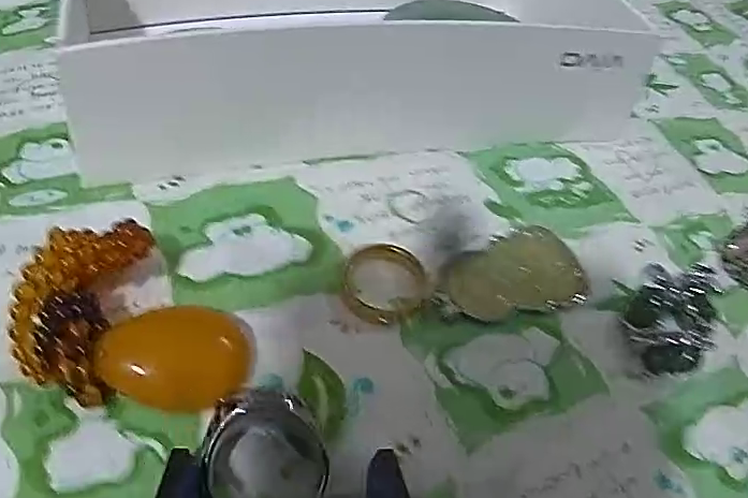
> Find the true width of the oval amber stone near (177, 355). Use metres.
0.02 metres
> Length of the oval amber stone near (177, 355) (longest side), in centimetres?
3 centimetres
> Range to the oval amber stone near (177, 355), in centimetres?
13 centimetres
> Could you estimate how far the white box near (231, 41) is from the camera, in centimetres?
15 centimetres
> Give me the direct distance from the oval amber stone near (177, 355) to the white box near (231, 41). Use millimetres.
79 millimetres
